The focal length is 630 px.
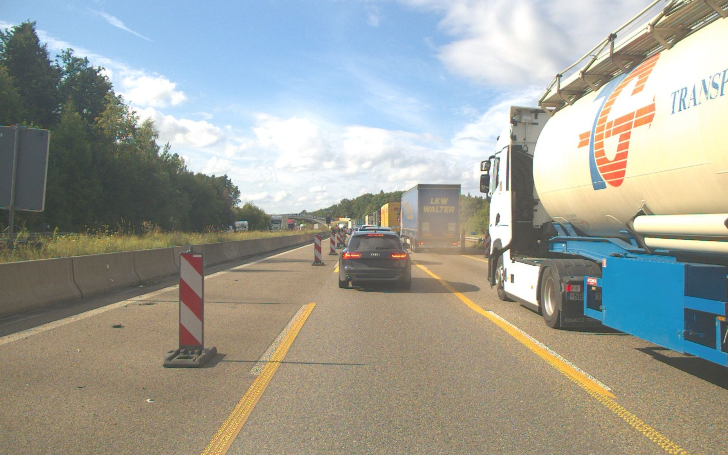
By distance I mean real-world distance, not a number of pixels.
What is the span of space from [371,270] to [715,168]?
10086 mm

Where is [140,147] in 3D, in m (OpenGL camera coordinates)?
(-25.86, 8.86, -73.49)

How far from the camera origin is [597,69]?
337 inches

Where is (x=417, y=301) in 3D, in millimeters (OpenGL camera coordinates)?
(1114, -1483, -13277)

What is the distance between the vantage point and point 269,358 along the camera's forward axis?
7482 mm

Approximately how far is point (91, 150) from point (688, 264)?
65966 millimetres

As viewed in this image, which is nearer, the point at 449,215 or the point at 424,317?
the point at 424,317

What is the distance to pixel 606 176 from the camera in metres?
7.98

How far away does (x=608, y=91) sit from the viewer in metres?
8.98

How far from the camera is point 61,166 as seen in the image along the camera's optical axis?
60.0 m

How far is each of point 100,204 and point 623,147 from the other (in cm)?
6732

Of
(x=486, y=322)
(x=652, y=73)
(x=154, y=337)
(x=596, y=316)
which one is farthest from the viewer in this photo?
(x=486, y=322)

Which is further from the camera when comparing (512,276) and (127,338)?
(512,276)

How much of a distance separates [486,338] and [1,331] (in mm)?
6866

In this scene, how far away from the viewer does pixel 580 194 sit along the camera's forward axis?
9.10 metres

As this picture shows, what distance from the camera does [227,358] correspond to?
728 centimetres

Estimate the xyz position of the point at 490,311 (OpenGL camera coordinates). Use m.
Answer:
(2.36, -1.50, -11.78)

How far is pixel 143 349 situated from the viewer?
25.7 feet

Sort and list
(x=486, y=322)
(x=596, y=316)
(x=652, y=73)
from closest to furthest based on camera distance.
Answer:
(x=652, y=73) → (x=596, y=316) → (x=486, y=322)

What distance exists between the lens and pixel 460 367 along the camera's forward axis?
6.98 m

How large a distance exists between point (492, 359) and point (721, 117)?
11.6ft

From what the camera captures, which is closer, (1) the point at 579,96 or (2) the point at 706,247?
(2) the point at 706,247

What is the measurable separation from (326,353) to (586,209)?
4.37m
